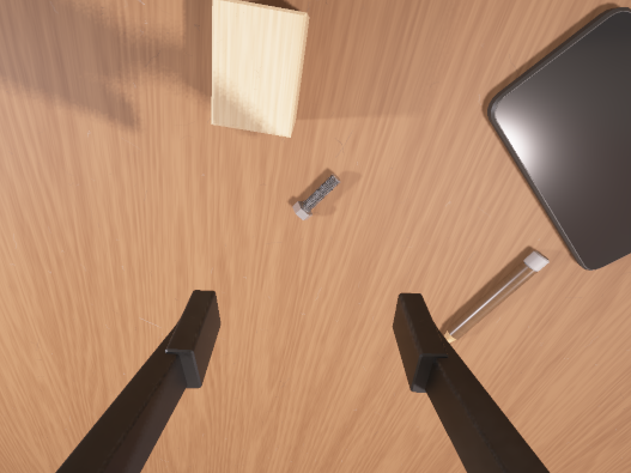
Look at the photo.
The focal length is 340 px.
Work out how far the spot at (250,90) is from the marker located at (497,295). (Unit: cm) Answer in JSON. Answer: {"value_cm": 22.8}
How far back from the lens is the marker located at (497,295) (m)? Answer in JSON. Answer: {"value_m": 0.266}
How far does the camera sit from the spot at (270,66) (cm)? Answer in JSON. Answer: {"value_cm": 16.0}
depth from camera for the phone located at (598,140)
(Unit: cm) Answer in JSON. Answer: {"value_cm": 21.1}
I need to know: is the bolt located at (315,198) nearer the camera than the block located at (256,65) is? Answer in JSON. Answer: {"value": false}
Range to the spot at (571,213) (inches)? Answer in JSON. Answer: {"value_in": 9.2}
